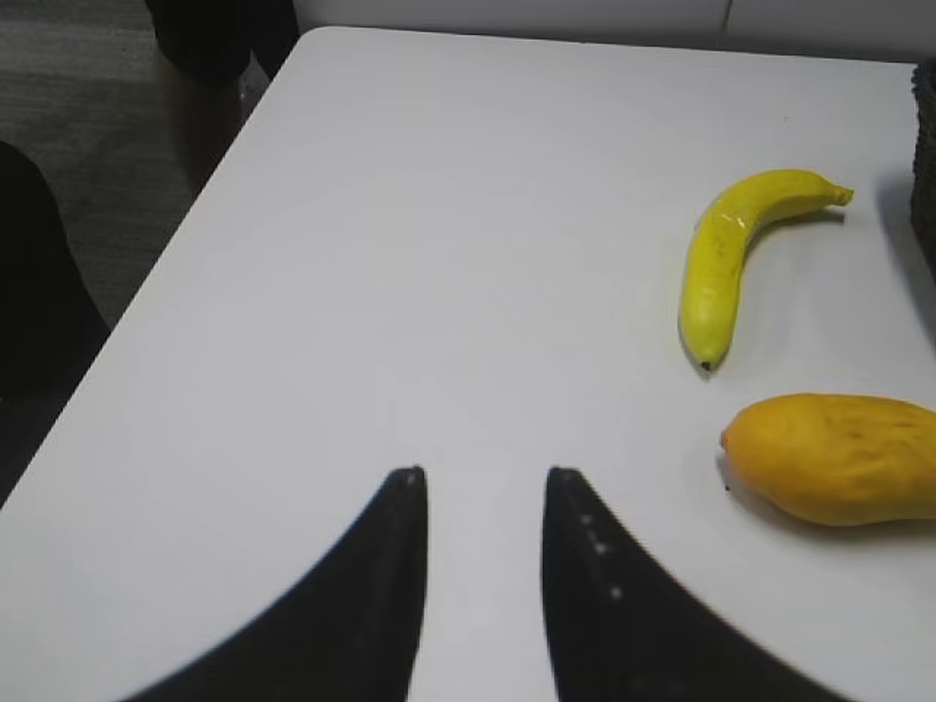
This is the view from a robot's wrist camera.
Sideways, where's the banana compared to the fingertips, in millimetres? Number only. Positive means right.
147
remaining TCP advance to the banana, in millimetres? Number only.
293
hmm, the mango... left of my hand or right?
right
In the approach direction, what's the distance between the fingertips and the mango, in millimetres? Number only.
162
